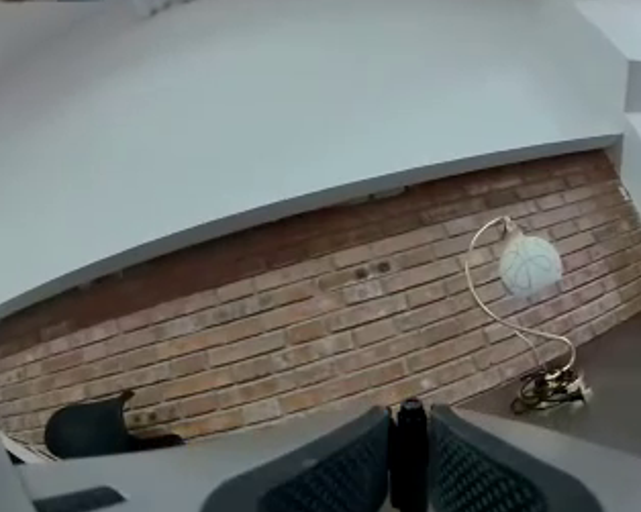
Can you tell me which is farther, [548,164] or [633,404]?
[548,164]

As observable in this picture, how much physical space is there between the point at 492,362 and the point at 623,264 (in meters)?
0.654

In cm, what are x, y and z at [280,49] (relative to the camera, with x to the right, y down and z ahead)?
(-19.7, -80.8, 113.3)

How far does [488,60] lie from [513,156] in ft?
1.541

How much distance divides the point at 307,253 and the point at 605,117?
1.277 metres

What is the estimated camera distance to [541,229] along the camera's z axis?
86.2 centimetres

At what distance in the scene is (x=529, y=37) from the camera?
1.013 m

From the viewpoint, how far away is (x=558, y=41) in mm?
956

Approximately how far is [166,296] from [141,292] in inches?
4.09

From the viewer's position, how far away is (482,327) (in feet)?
2.629

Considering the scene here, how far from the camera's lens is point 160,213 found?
951 millimetres

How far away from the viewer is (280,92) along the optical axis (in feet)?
3.420

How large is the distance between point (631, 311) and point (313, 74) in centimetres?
144.0

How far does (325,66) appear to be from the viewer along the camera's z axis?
3.480 ft

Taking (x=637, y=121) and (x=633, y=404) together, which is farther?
(x=637, y=121)

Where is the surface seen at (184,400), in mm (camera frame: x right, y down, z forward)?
(-421, 421, 892)

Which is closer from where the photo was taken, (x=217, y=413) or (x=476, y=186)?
(x=217, y=413)

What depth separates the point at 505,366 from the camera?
2.461 ft

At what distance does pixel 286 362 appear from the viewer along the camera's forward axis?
87.5 centimetres

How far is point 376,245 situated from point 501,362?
0.519 meters

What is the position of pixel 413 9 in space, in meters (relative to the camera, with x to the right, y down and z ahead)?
(0.350, -1.140, 1.149)
